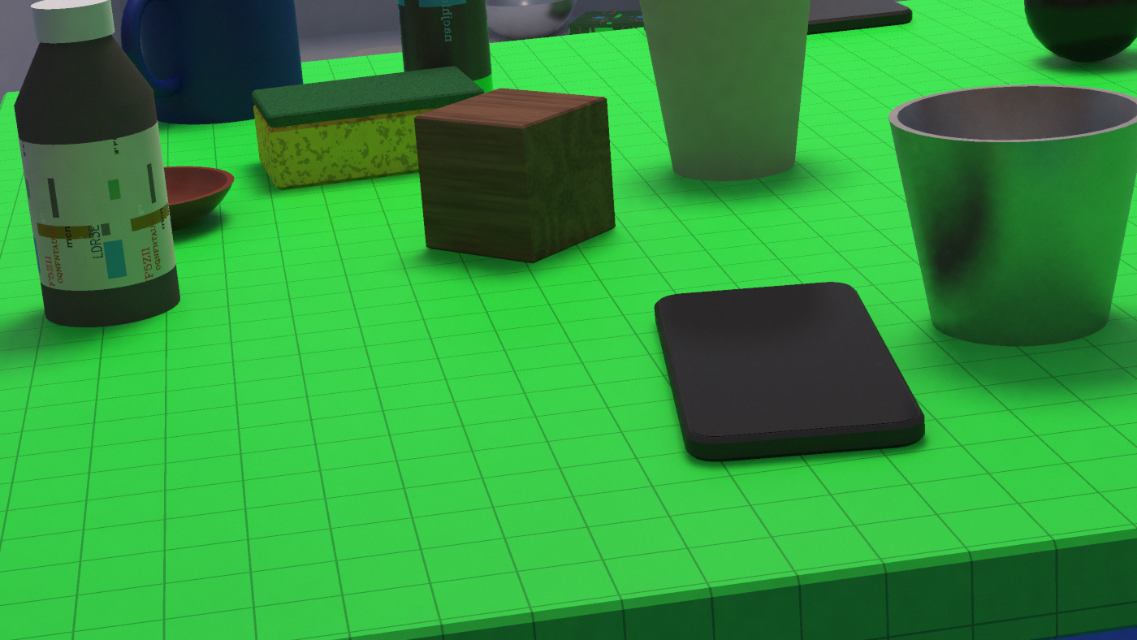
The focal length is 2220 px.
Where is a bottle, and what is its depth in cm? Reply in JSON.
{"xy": [93, 173], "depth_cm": 84.4}
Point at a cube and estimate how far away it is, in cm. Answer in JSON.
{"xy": [516, 174], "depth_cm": 89.4}
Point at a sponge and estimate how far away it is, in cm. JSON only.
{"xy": [350, 125], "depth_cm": 105.0}
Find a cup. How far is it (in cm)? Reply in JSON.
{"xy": [1018, 207], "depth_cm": 73.9}
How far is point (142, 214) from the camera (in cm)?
85.8
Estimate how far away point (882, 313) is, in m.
0.809
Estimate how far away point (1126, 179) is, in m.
0.750
